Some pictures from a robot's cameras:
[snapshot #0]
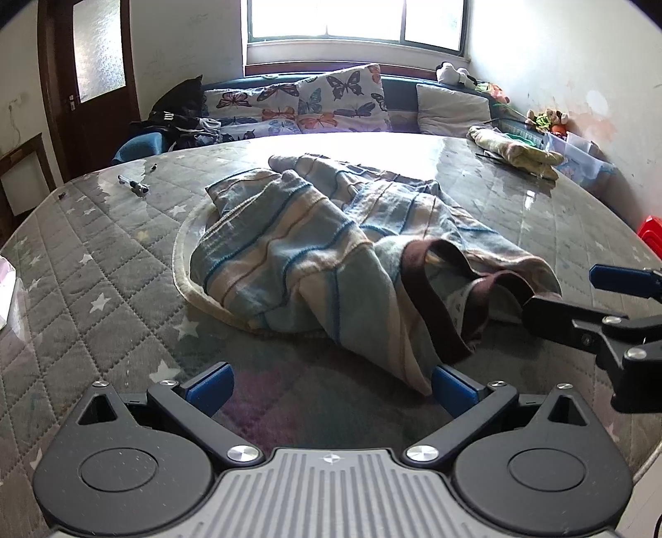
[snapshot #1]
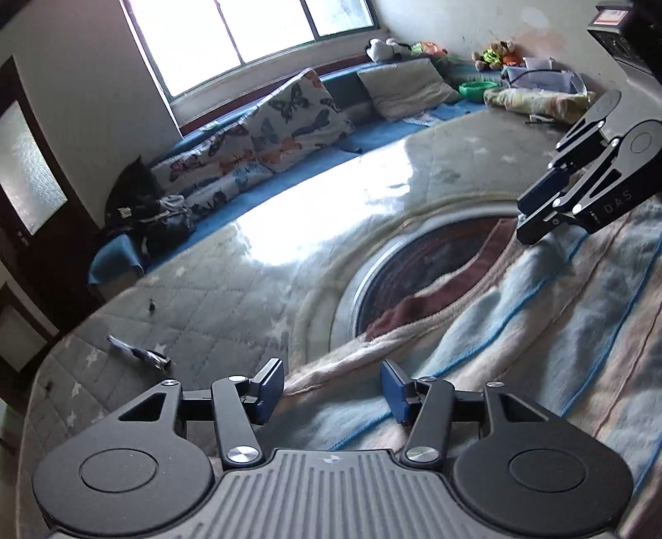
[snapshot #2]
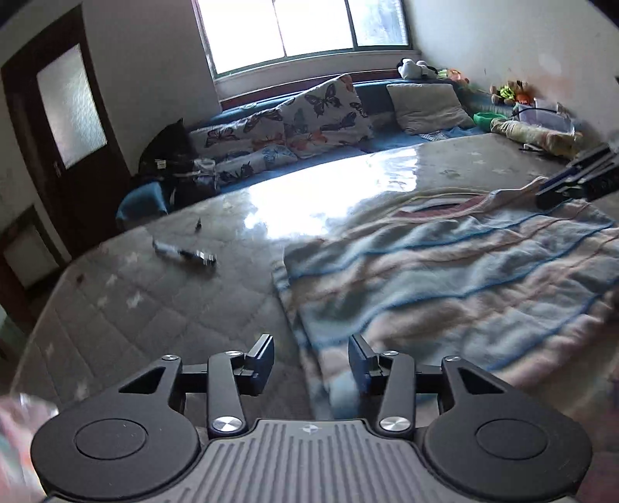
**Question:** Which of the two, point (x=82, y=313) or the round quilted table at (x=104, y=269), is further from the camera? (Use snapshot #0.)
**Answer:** The round quilted table at (x=104, y=269) is further away.

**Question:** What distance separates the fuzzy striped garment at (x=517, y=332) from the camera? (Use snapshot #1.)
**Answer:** Around 17.0 centimetres.

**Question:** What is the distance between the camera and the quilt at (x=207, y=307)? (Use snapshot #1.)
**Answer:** Somewhere near 29.3 centimetres.

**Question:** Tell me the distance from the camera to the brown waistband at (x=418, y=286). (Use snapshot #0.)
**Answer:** Roughly 17.4 centimetres from the viewpoint.

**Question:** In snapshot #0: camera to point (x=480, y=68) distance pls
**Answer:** Its depth is about 210.5 centimetres.

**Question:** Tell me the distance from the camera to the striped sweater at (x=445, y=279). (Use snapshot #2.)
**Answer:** 21.3 centimetres, roughly.

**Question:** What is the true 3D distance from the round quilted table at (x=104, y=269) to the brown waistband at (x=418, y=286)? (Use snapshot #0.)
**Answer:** Roughly 30.6 centimetres.

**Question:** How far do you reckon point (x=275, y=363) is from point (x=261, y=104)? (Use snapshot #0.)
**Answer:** My estimate is 185.7 centimetres.

